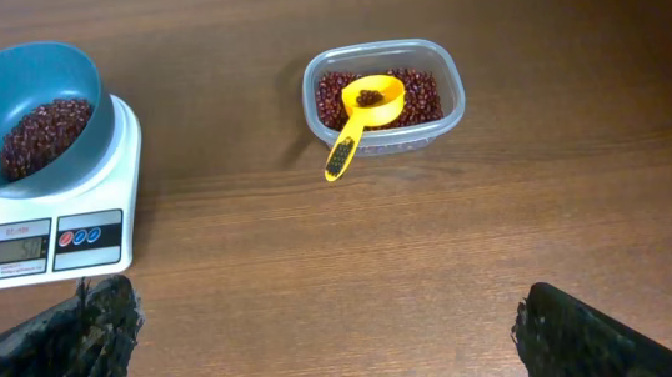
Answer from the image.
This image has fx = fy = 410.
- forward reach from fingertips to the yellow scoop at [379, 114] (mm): 313
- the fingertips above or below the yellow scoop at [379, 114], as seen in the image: below
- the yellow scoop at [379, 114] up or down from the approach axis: down
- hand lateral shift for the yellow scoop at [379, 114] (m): 0.044 right
